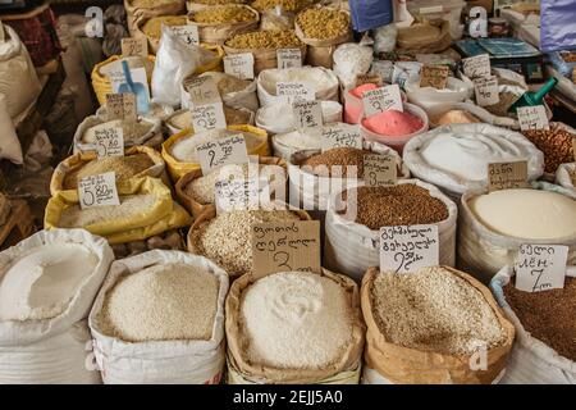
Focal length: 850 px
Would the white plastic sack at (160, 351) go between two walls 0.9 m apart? yes
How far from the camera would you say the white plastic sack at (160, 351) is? About 2.3 m.
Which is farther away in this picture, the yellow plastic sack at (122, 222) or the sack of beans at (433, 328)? The farther one is the yellow plastic sack.
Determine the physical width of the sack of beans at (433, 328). I'd estimate 0.4 m.
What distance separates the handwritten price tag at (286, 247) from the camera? Approximately 2.6 m.
